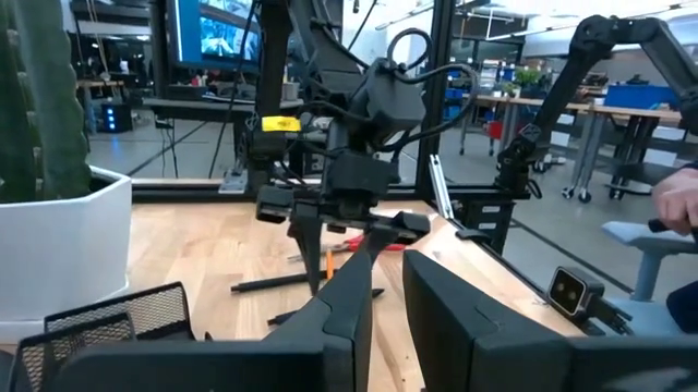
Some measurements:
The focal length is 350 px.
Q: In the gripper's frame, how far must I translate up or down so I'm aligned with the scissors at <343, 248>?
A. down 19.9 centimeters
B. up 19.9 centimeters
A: A
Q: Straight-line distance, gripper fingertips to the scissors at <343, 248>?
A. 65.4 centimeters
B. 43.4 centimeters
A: B
